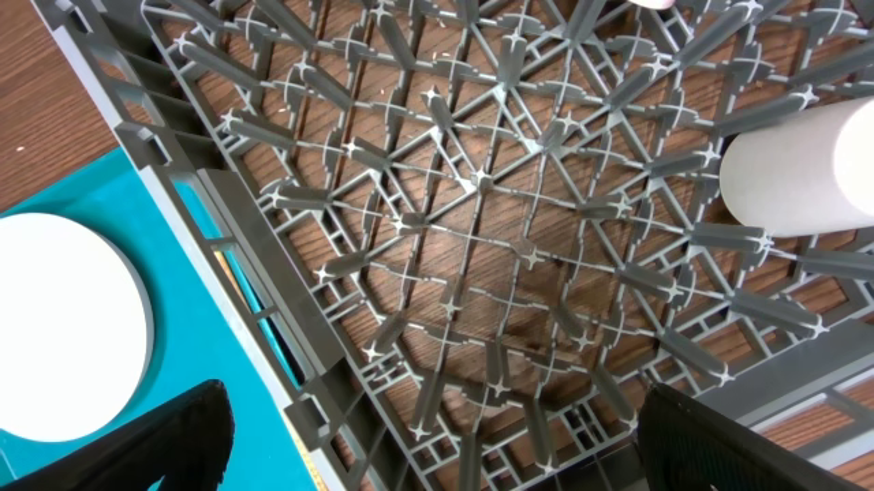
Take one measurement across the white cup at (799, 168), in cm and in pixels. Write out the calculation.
True size ≈ 6.5 cm
Opposite edges: (792, 116), (809, 234)
Size in the image = √((809 - 792)² + (234 - 116)²) = 119 px
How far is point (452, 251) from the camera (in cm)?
33.1
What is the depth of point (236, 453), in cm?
36.5
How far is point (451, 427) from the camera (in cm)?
33.7
